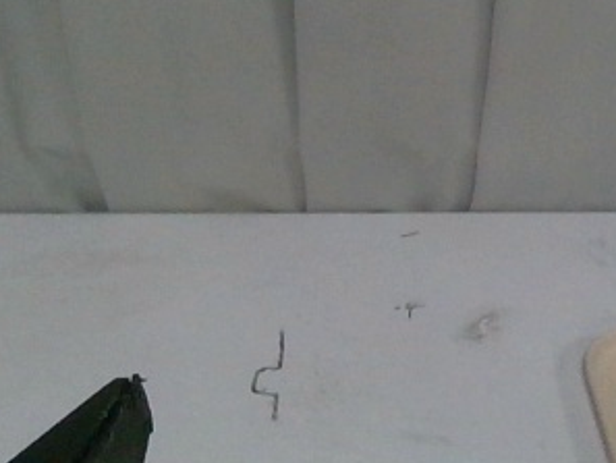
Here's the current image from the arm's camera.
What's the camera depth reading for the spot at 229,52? Approx. 512 mm
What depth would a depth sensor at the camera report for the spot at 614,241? Approx. 564 mm
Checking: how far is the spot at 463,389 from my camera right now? Approx. 454 mm
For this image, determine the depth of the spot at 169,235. Approx. 597 mm
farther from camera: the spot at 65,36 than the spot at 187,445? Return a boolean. True
